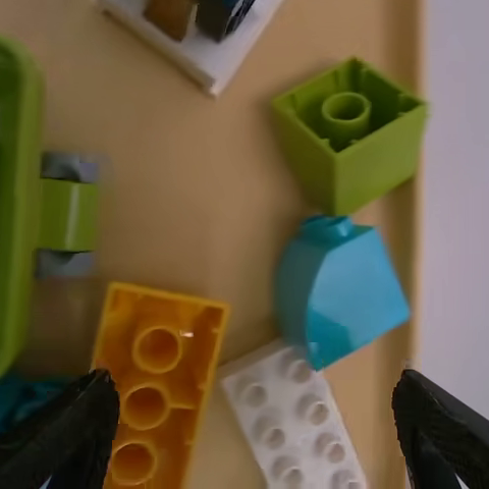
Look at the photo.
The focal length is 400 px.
* **the orange block lateral offset from jaws:** left 0.026 m
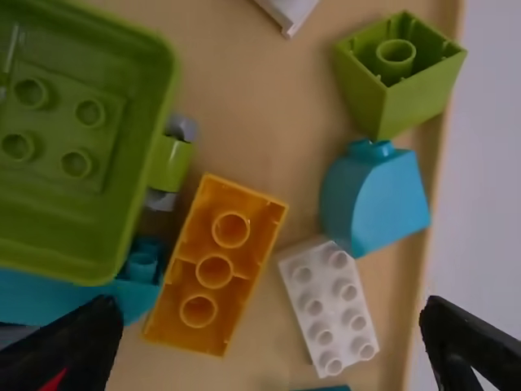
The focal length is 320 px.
* **the orange block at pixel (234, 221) lateral offset from jaws:** left 0.012 m
